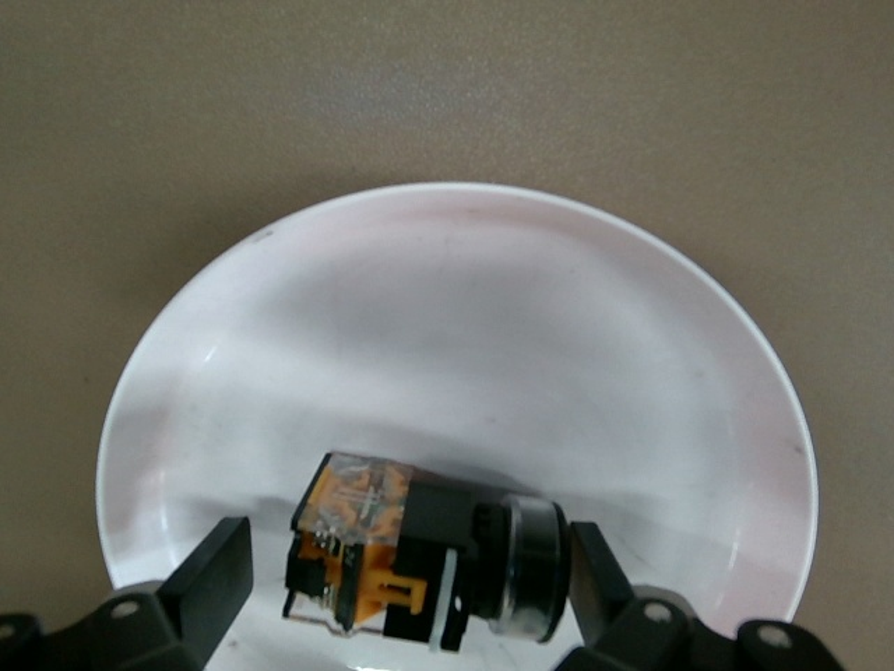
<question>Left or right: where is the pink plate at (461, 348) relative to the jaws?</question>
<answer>right</answer>
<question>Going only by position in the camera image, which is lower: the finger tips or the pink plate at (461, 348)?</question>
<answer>the finger tips</answer>
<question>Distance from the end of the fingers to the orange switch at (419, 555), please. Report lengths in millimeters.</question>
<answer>42 millimetres</answer>
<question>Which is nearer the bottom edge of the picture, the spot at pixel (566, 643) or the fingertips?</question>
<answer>the spot at pixel (566, 643)</answer>
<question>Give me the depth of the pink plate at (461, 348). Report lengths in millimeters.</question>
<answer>144 millimetres</answer>
